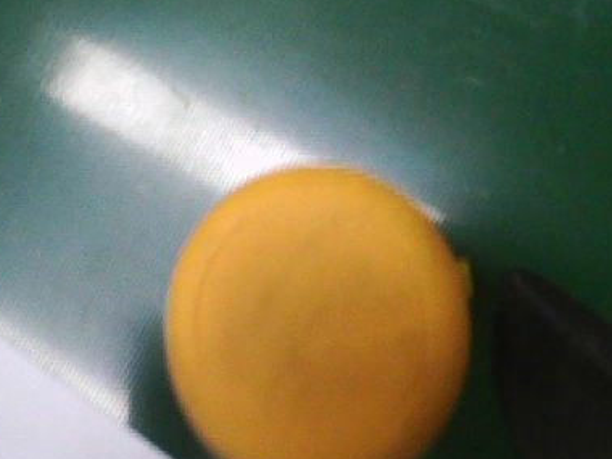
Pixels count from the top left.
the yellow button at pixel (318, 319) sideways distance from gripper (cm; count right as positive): 1.1
